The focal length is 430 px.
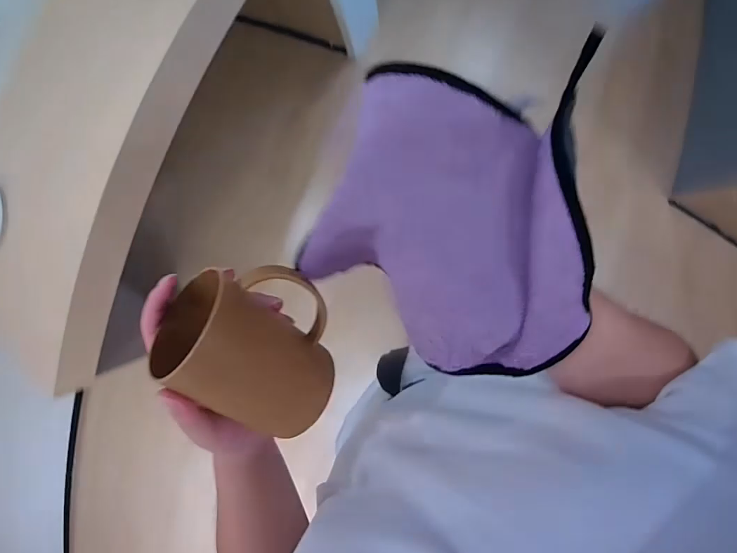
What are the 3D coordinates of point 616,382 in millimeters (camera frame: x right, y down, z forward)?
(200, 91, 304)

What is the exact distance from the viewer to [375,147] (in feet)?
0.69

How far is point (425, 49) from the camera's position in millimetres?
1483

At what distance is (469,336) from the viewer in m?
0.25

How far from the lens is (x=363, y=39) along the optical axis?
1.31 meters

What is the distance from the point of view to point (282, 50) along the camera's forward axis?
1446mm

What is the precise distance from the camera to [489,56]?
1451mm

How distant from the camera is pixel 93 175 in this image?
65.7 centimetres

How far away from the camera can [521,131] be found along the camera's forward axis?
25.0 cm

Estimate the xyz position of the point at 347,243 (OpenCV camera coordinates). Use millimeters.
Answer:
(-13, -20, 261)

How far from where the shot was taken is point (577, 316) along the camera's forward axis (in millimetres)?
259
